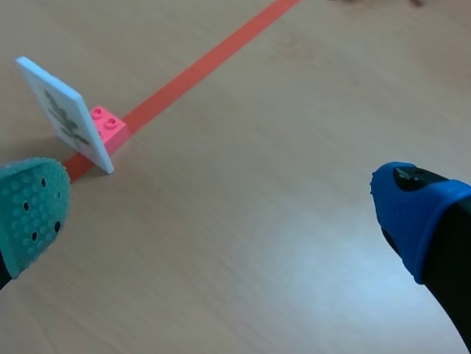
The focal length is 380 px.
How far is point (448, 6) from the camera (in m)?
0.459
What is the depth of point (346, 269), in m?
0.290
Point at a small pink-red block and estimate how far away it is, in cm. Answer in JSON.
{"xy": [112, 131], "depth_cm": 30.9}
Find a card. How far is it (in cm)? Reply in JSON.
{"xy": [64, 107], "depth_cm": 25.8}
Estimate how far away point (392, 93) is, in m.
0.381
